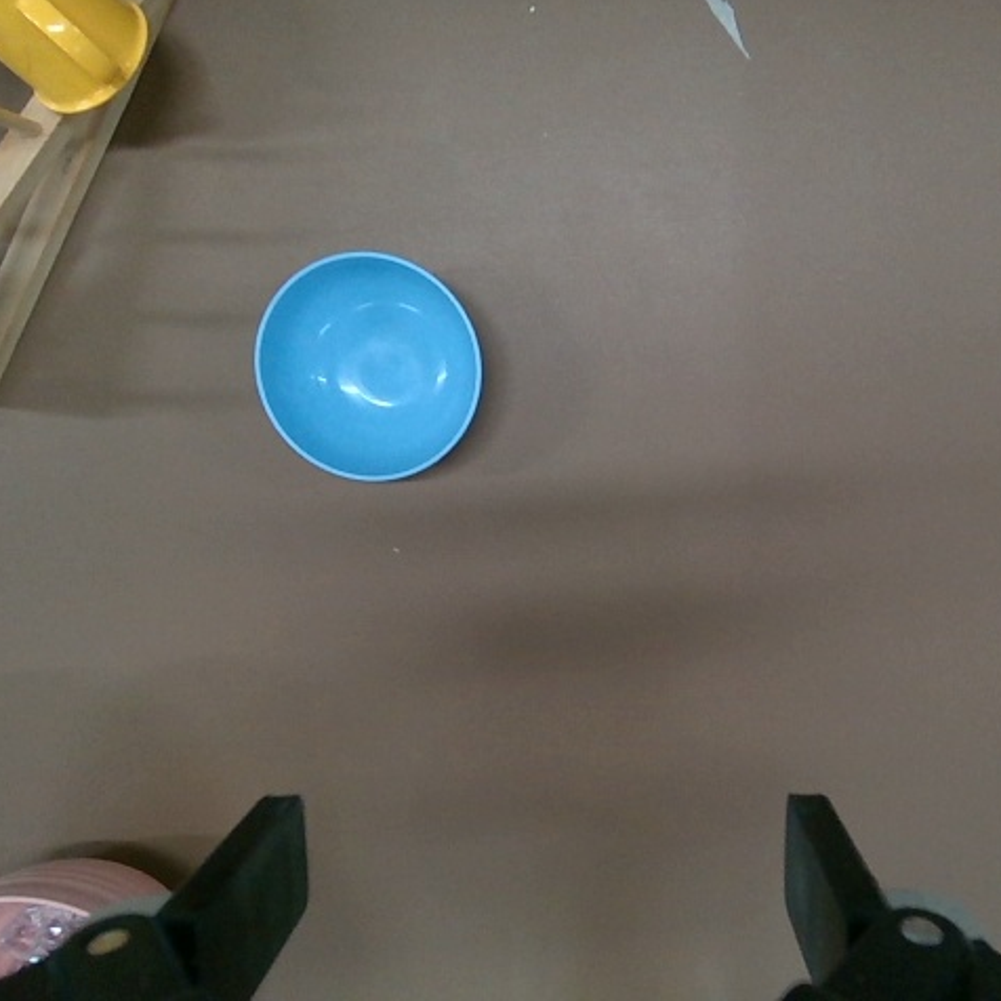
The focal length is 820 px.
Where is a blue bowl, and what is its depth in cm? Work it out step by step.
Position in the image: (366, 343)
Opposite edges: (368, 253), (368, 480)
Apparent span = 480 - 253 = 227 px
True span ~ 13.6 cm
Distance from the camera = focal length * true span / apparent span = 820 * 13.6 / 227 = 49.1 cm
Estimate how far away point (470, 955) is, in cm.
61.9
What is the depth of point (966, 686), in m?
0.579
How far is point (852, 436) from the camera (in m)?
0.542
